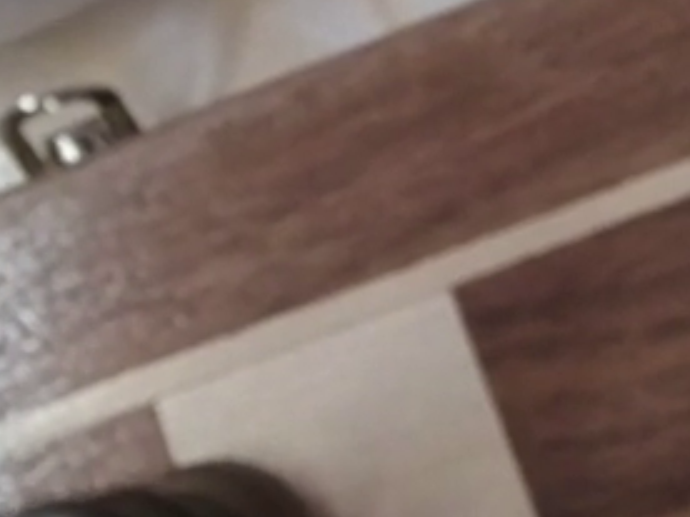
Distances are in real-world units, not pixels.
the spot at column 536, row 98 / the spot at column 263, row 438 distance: 1.7 inches.
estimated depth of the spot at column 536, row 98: 4.8 inches.
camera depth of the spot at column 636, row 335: 4.7 inches.
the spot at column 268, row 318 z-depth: 4.9 inches.
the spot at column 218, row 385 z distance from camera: 4.9 inches.
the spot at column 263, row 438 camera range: 4.8 inches.
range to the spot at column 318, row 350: 4.8 inches.
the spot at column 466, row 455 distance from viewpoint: 4.7 inches.
